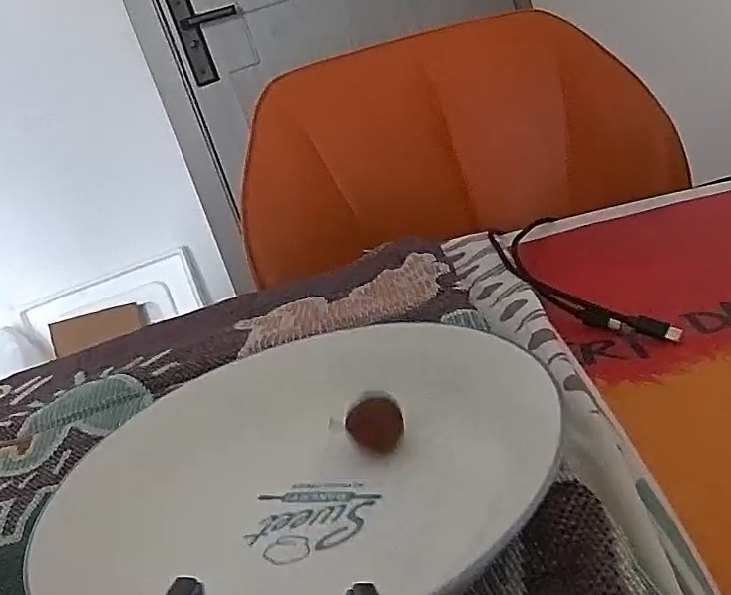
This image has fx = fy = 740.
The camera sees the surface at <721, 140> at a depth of 105.5cm.
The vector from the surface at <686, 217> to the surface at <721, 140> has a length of 67.8cm.
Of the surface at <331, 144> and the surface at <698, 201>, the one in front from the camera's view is the surface at <698, 201>.
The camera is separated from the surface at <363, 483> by 28.8cm.
